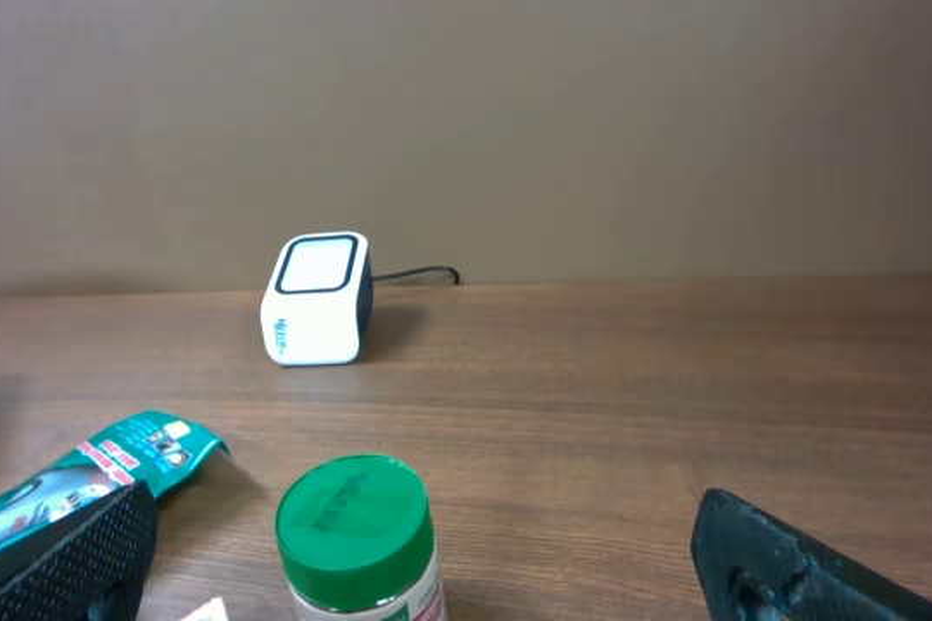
Should someone who says the teal packet at (151, 449) appears left of the gripper in the wrist camera view be corrected?
Answer: No.
If the teal packet at (151, 449) and the white barcode scanner traded places in a tray, with the white barcode scanner moving to where the teal packet at (151, 449) is, which way in the image would the white barcode scanner move, left or right?
Answer: Left.
Switching sharp focus from the teal packet at (151, 449) to the green-lidded jar, should the focus distance move farther or nearer?
Answer: Nearer.
Someone ordered these by distance from the lens, farthest first: the green-lidded jar, then the teal packet at (151, 449). Is that wrong or correct?
Answer: Wrong.
Hand placement for shoving the white barcode scanner away from the gripper: right or left side of it, from the camera's view?
Answer: Right.
